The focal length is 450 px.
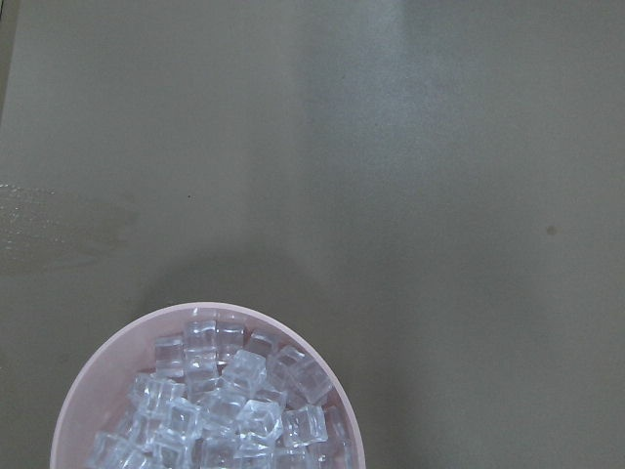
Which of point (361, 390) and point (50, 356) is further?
point (50, 356)

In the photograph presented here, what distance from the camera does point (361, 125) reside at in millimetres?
391

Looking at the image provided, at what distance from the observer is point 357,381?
0.359 metres

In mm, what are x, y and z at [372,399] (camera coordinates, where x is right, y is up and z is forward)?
(46, -131, 355)

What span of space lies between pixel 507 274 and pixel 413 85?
0.577ft

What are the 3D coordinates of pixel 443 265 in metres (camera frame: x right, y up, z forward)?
(0.104, -0.026, 0.362)

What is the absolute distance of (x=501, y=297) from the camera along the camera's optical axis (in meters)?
0.351

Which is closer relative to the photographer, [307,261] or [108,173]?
[307,261]

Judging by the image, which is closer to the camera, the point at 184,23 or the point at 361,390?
the point at 361,390

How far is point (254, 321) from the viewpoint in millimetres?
313

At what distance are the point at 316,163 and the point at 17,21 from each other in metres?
0.358

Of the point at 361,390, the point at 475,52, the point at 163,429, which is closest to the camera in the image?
the point at 163,429

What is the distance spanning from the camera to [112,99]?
43.5 cm

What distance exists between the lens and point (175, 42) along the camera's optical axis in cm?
43.4

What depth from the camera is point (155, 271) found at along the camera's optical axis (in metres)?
0.400

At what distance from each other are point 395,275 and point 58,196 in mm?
322

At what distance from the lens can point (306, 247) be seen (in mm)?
382

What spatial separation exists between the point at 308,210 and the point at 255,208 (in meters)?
0.047

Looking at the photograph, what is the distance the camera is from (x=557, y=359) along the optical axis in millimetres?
338

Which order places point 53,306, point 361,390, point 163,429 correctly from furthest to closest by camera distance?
point 53,306, point 361,390, point 163,429

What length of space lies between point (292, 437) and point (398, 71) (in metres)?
0.305

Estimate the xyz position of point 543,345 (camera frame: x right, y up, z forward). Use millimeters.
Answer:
(174, -85, 341)

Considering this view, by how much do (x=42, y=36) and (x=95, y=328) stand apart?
30.3 centimetres
